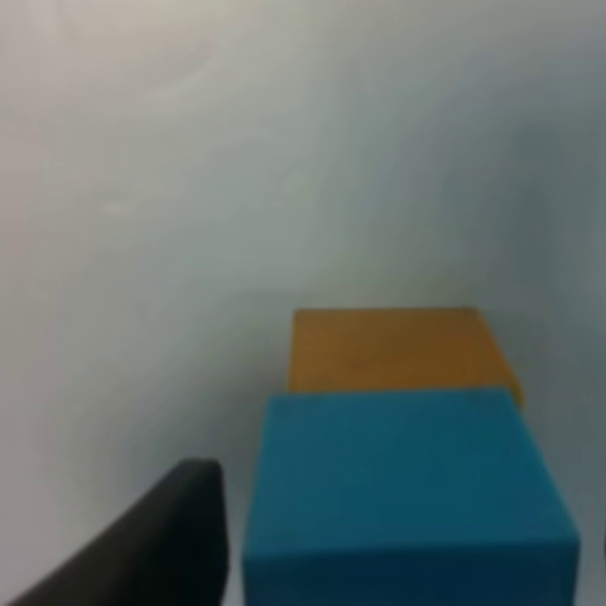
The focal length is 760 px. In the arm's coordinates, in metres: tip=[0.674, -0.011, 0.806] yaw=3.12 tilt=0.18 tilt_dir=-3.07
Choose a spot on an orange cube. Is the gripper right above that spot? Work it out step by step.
Orange cube: at (399, 347)
Going straight down, the gripper lands at: (406, 503)
Offset right in the image ~ 0.007 m
Offset up in the image ~ 0.008 m
Image right, in the arm's axes = (cos(yaw), sin(yaw)) = (cos(3.12), sin(3.12)) = (-1.000, 0.022)
Image up, in the arm's axes = (-sin(yaw), cos(yaw)) = (-0.022, -1.000)
Move = offset right * image right + offset up * image up = 0.007 * (-1.000, 0.022) + 0.008 * (-0.022, -1.000) = (-0.007, -0.008) m
Goal = tip + move = (0.674, -0.011) + (-0.007, -0.008) = (0.667, -0.019) m
Distance to move = sqrt((-0.007)**2 + (-0.008)**2) = 0.011 m
Lined up (within 0.02 m)? 0.011 < 0.02, so yes
